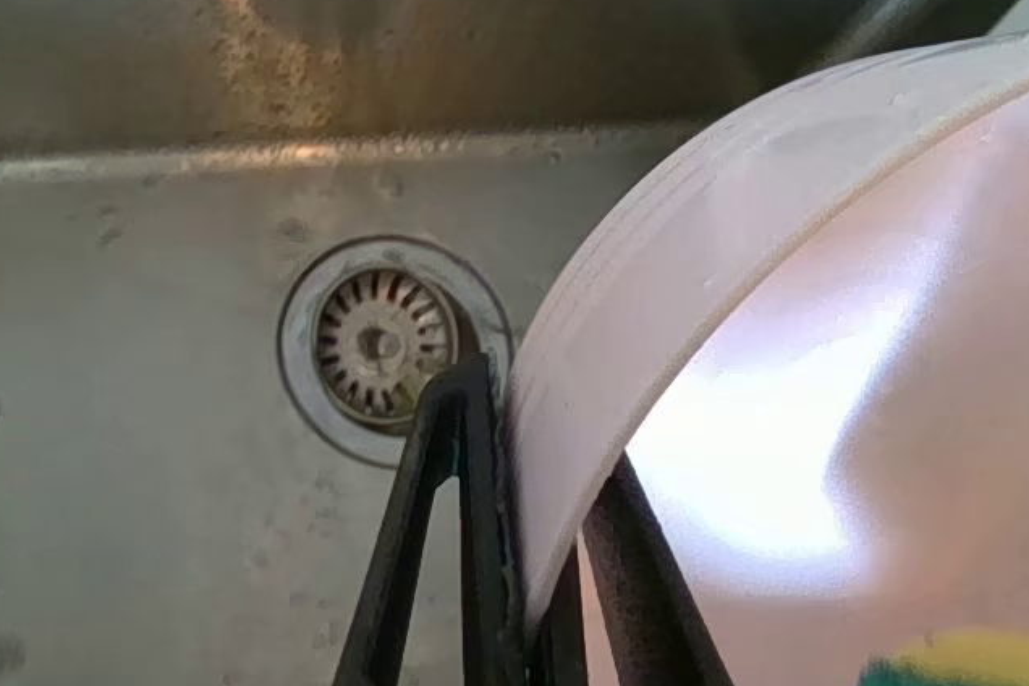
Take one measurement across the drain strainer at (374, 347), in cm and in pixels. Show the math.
True size ≈ 11.3 cm
Endpoints: (298, 405), (474, 273)
Size in pixels = √((474 − 298)² + (405 − 273)²) = 220 px
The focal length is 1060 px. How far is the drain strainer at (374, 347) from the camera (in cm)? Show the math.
Depth = focal length × true size ÷ size in pixels = 1060 × 11.3 ÷ 220 = 54.4 cm
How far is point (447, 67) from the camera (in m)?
0.49
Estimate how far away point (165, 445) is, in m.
0.48
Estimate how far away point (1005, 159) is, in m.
0.14
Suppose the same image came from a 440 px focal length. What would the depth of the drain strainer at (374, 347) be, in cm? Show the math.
Depth = focal length × true size ÷ size in pixels = 440 × 11.3 ÷ 220 = 22.6 cm
